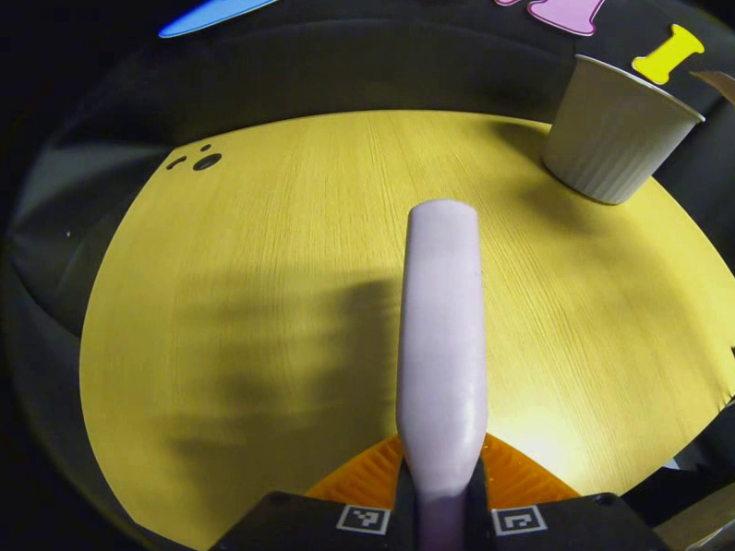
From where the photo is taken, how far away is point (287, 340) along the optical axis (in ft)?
0.675

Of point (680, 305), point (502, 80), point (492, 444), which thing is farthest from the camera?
point (502, 80)

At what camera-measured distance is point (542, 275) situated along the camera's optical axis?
0.224 m

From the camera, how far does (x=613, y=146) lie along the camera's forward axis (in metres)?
0.208

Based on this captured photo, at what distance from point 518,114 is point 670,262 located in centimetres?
37.7

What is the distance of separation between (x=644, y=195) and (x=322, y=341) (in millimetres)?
519

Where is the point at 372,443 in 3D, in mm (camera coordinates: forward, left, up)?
(158, 3, -118)

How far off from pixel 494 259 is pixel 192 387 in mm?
278

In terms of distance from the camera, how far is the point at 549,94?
0.345m

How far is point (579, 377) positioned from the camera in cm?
16.6

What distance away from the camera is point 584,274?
22.1 centimetres

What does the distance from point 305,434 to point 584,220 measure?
1.172 feet

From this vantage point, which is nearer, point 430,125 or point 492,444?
point 492,444

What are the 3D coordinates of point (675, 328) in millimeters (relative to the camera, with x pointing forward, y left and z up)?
(173, -311, -55)

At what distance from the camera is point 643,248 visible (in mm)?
236

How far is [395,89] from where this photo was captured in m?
0.377

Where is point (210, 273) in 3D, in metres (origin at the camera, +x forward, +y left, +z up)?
(0.246, 0.147, 0.005)

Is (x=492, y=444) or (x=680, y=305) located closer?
(x=492, y=444)

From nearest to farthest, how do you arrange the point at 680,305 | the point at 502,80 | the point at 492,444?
the point at 492,444 → the point at 680,305 → the point at 502,80

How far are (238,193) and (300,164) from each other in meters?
0.082

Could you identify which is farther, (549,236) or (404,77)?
(404,77)

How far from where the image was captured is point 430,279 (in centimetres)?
11.4

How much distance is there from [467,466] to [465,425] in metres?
0.018
